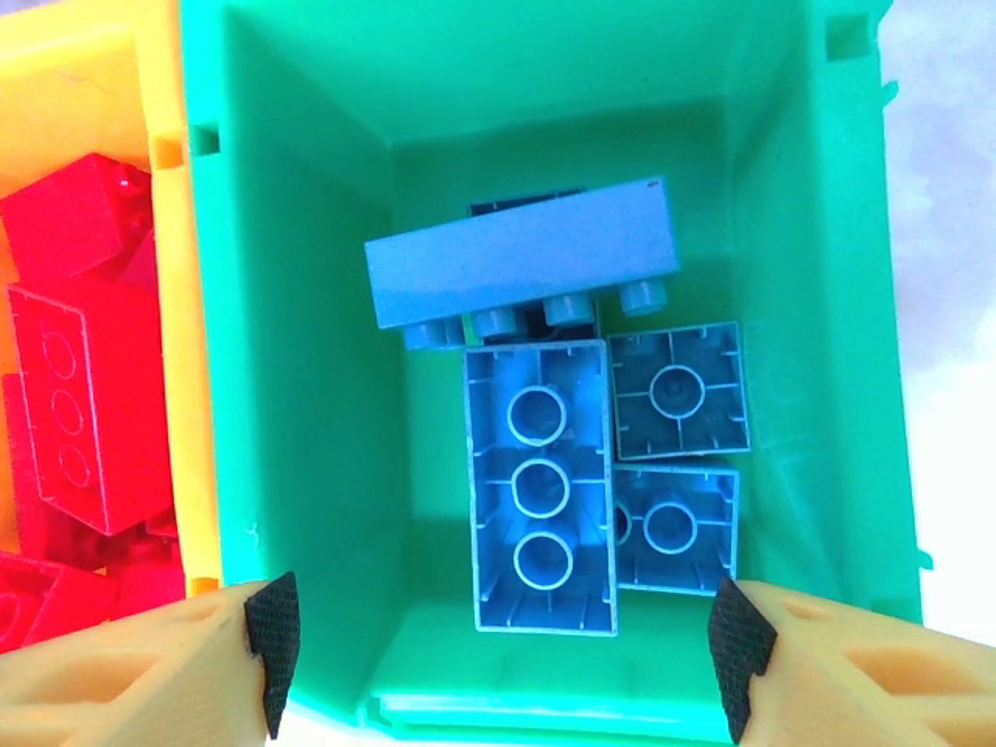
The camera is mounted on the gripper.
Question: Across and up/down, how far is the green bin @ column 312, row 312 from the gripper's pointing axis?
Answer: left: 4.4 centimeters, up: 2.4 centimeters

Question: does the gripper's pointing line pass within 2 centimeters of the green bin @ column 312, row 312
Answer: no

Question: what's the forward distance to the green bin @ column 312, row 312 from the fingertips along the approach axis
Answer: 6.8 centimeters

